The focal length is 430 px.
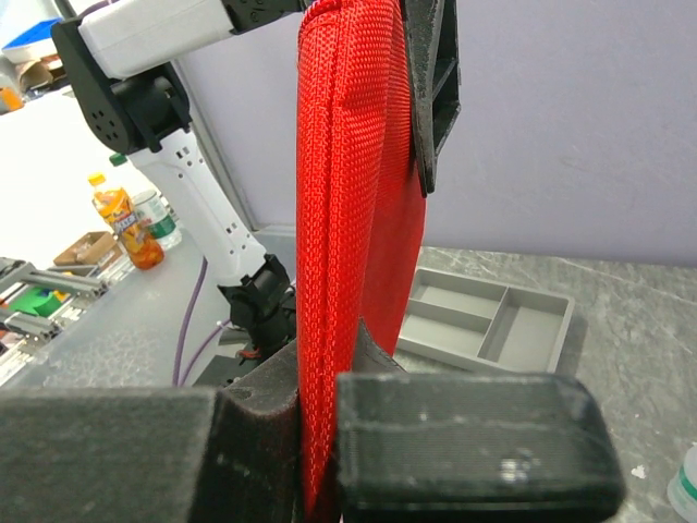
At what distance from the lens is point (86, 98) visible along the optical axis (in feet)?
1.380

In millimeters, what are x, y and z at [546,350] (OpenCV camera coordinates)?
(244, 118, 548)

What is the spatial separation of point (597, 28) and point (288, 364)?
581 mm

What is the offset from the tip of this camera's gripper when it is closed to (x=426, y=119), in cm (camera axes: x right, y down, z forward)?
(3.1, -7.2, 2.0)

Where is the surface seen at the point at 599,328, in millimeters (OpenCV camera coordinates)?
(317, 91, 555)

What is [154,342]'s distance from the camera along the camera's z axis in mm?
721

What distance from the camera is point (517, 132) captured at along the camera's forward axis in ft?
1.989

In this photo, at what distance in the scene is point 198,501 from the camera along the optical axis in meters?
0.029

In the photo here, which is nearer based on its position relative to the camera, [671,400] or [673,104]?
[671,400]

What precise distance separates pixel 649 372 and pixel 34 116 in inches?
107.20

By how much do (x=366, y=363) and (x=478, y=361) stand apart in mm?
471

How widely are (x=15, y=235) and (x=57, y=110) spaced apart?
68.9 cm

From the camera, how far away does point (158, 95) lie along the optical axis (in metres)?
0.437

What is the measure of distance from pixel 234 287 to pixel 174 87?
24.5 cm

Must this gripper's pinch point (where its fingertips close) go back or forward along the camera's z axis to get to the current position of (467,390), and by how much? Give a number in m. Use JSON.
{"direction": "back", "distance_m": 0.115}

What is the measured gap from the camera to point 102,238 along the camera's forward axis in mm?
2423

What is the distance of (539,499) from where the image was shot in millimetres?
29

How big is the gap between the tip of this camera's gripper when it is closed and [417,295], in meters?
0.536

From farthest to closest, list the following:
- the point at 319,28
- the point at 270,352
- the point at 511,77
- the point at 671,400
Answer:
the point at 270,352, the point at 511,77, the point at 671,400, the point at 319,28

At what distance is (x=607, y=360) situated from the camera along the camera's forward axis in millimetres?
517

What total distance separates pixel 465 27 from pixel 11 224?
2.352 meters

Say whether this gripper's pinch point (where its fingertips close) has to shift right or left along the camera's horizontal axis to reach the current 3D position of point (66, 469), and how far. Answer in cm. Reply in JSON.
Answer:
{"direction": "left", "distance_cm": 1.7}

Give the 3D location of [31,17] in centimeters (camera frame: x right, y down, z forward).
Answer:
(-185.9, -137.3, 242.4)

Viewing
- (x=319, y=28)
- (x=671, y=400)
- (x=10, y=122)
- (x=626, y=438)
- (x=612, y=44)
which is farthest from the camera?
(x=10, y=122)

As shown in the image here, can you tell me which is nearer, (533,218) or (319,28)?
(319,28)

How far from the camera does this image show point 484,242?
2.431ft

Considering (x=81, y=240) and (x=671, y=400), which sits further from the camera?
(x=81, y=240)
